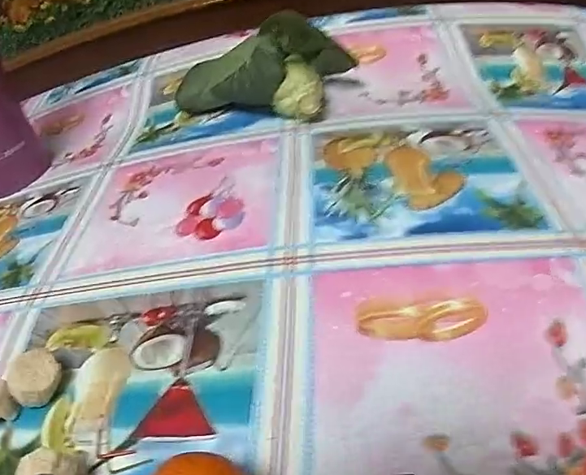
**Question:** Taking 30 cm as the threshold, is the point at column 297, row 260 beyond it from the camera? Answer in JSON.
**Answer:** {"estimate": false}

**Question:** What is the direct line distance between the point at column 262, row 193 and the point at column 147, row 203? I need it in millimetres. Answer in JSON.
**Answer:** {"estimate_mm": 77}

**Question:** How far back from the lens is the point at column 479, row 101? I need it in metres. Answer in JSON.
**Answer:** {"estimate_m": 0.364}

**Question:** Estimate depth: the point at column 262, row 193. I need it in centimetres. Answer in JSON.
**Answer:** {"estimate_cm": 29.6}

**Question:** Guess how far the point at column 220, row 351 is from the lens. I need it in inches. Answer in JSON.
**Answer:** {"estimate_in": 8.0}

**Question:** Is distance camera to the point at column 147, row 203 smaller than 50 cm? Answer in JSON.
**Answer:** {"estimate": true}

